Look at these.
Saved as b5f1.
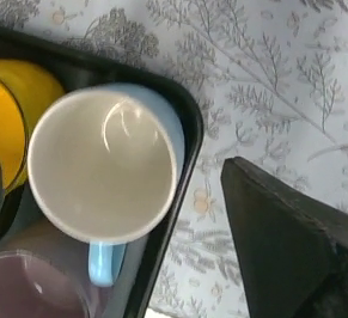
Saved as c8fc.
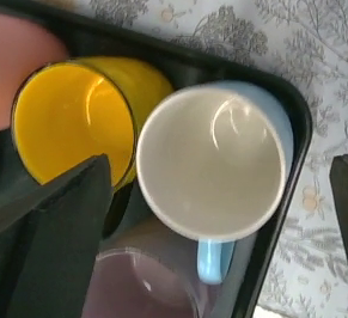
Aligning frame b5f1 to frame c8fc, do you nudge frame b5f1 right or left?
right

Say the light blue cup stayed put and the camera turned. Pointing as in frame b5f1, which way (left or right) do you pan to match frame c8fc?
left

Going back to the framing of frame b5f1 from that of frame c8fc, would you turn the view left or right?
right

